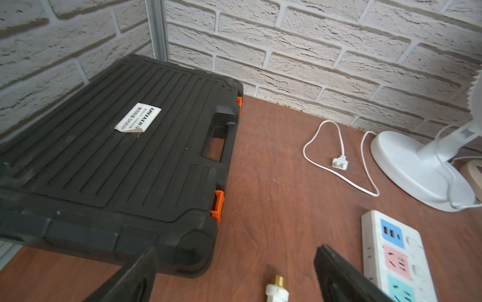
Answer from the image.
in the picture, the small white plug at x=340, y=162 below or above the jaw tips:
above
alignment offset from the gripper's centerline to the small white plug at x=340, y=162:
right by 22 centimeters, down by 10 centimeters
